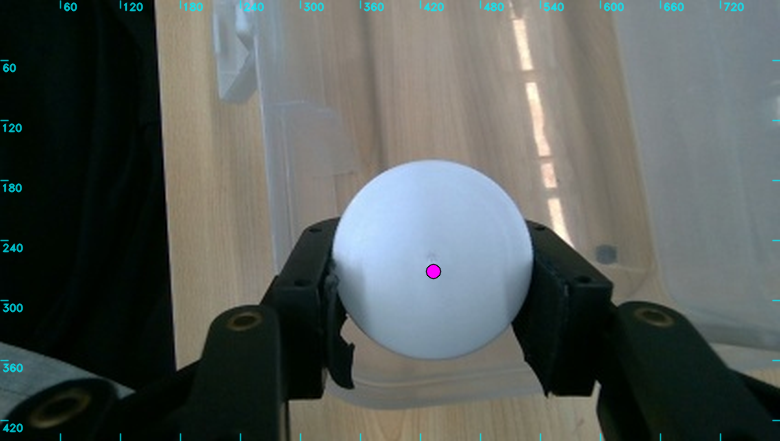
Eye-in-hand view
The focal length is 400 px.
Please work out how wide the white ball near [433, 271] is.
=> Approx. 4.2 cm.
